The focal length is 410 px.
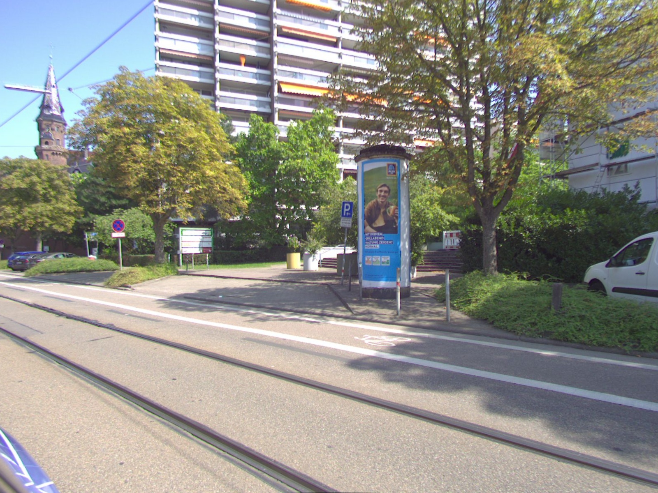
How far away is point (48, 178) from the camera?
40.3 meters

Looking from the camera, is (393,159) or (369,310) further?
(393,159)

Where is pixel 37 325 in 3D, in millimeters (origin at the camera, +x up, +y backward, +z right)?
(-1615, -8682, -6076)

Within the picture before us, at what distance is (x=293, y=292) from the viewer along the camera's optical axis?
47.5 feet

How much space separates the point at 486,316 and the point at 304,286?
920cm

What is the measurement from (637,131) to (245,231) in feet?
93.8

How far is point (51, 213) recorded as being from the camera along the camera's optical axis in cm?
4049

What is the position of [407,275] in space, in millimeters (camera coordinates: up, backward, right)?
(-794, -11469, 2217)

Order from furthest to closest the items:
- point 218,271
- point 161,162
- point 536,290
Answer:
point 218,271, point 161,162, point 536,290

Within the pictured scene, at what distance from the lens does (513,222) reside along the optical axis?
1366 centimetres

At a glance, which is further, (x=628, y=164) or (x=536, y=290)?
(x=628, y=164)

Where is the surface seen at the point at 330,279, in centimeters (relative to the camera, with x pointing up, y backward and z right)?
(-143, -1796, 8)

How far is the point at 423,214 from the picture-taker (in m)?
16.7

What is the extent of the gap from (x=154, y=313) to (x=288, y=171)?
20.7 meters

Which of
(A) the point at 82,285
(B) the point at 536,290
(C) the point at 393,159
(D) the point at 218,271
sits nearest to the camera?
(B) the point at 536,290

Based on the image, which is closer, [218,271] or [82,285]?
[82,285]

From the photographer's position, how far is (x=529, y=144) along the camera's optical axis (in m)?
9.54

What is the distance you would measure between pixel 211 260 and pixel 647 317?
30.3 meters

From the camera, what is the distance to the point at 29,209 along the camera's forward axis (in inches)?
1523

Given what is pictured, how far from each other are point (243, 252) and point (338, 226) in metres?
21.5

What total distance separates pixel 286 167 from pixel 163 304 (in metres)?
19.2

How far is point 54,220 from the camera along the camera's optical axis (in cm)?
4167

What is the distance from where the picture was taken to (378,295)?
11297 mm
